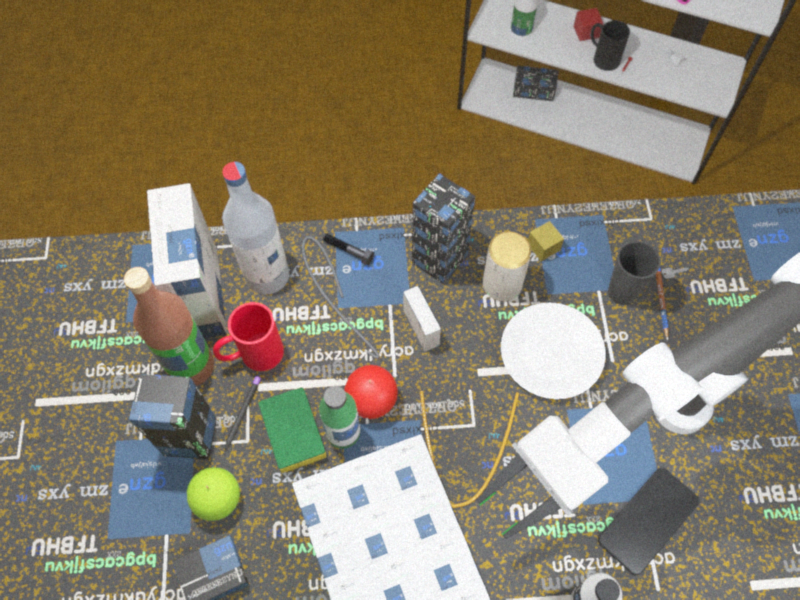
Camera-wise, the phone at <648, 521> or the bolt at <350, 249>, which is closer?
phone
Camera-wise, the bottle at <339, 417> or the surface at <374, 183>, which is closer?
bottle at <339, 417>
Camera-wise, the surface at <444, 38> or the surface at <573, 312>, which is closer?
surface at <573, 312>
